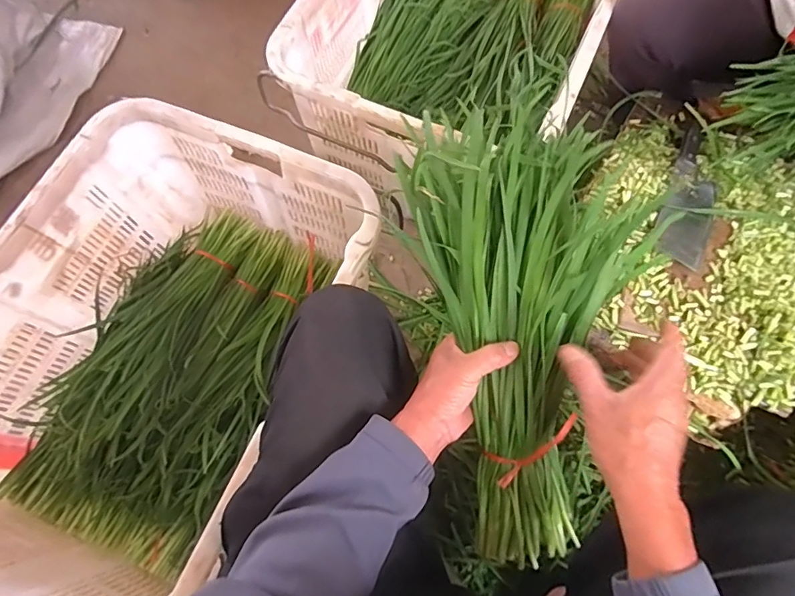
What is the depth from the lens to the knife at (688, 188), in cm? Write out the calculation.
Opposite edges: (698, 125), (667, 255)
Real size across the view ~ 20.3 cm
Apparent size = sqrt((698 - 667)**2 + (255 - 125)**2) = 134 px
Focal length ~ 490 px
Depth = focal length * real size / apparent size = 490 * 20.3 / 134 = 74.2 cm
